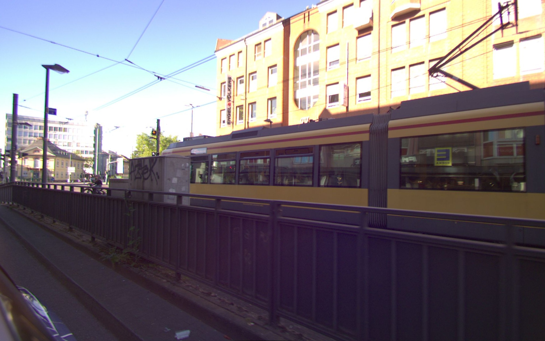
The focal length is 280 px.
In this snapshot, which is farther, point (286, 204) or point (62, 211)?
point (286, 204)

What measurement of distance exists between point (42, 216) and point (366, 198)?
8.47 meters

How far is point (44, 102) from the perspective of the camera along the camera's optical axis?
28.3 feet

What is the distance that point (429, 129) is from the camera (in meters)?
6.58

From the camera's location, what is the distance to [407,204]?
6.79 meters

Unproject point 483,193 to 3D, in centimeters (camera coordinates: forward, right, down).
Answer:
(585, 445, 49)

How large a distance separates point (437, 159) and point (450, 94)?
156 centimetres

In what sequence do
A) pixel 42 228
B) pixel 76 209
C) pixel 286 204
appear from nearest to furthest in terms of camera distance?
pixel 76 209, pixel 42 228, pixel 286 204

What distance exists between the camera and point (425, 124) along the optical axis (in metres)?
6.67

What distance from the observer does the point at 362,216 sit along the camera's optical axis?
7.53m

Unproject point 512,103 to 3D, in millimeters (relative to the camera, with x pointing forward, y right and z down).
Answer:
(5821, 5015, -1327)

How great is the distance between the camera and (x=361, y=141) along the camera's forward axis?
7705 millimetres

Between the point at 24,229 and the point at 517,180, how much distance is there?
1148 centimetres

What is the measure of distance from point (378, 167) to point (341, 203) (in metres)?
1.38

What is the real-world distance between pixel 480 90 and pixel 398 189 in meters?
2.73

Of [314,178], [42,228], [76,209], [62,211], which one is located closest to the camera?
[76,209]

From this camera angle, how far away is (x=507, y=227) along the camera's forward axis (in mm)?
5543

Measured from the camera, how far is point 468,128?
20.1ft

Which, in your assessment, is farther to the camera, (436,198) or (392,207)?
(392,207)

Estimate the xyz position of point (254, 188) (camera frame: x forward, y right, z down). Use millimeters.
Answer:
(10082, -498, 656)

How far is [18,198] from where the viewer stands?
10180mm

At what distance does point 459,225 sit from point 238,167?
23.9 ft

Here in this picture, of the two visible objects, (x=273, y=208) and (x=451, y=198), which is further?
(x=273, y=208)
